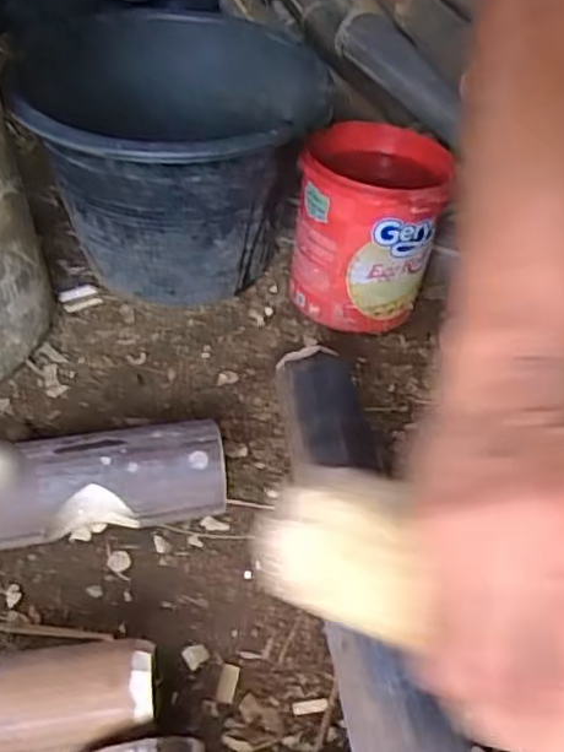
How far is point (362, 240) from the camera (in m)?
0.656
